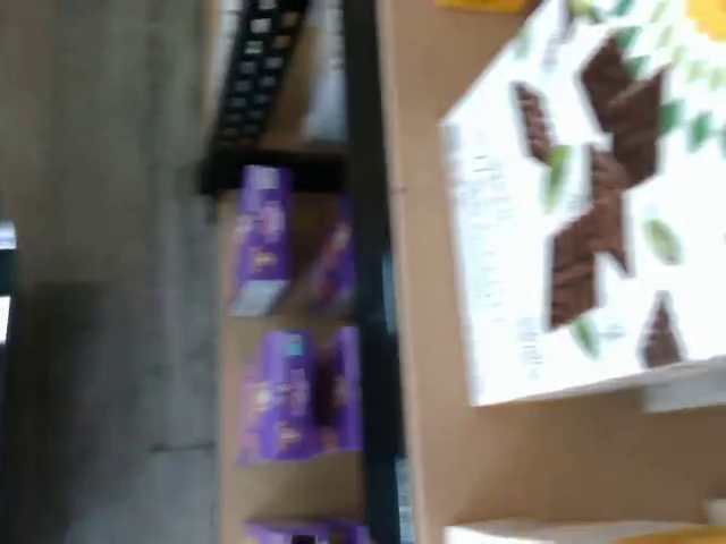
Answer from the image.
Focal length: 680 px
**Please identify which of the top shelf near (x=425, y=340) and the purple boxes near (x=290, y=391) is nearest the camera.**
top shelf

**Please identify which of the spot at pixel (x=684, y=169) and the spot at pixel (x=405, y=121) is nearest the camera.**
spot at pixel (x=684, y=169)

**Please identify which of the spot at pixel (x=480, y=328) and the spot at pixel (x=82, y=39) is nearest the camera.**
spot at pixel (x=480, y=328)

**Please identify which of the spot at pixel (x=305, y=384) and the spot at pixel (x=694, y=166) is nearest the camera.**
spot at pixel (x=694, y=166)

